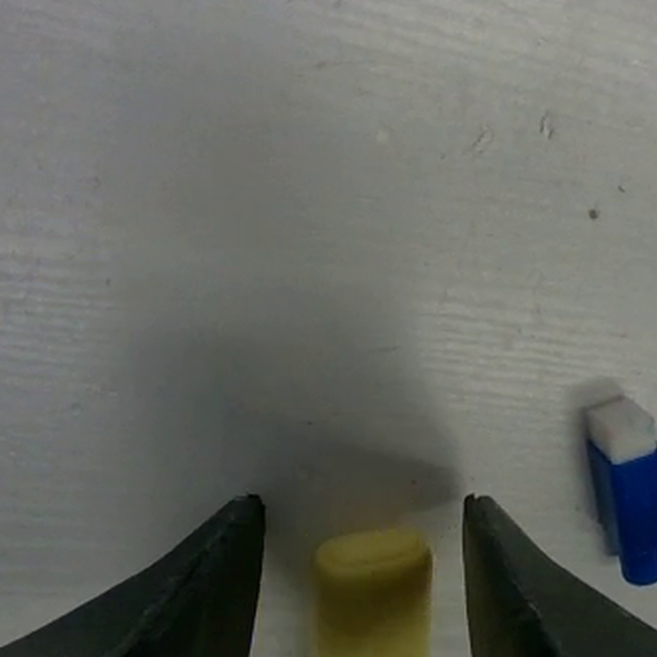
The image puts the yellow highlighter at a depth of 14 cm.
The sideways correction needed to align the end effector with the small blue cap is 5 cm to the right.
